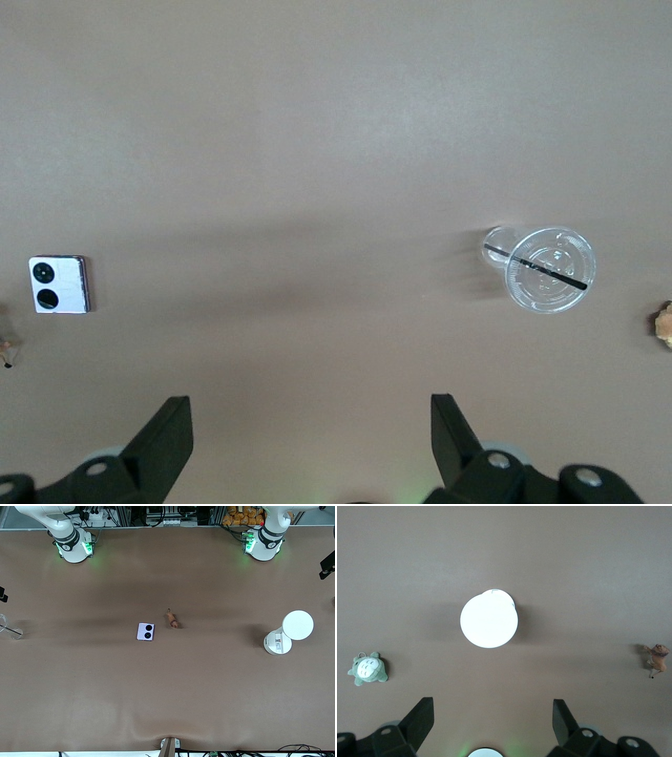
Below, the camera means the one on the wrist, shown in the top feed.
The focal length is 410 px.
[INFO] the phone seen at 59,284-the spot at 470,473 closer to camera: The spot at 470,473.
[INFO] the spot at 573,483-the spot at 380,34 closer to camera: The spot at 573,483.
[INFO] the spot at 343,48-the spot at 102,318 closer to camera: The spot at 343,48.
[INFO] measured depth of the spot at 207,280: 59.4 cm.
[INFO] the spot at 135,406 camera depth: 64.3 cm.
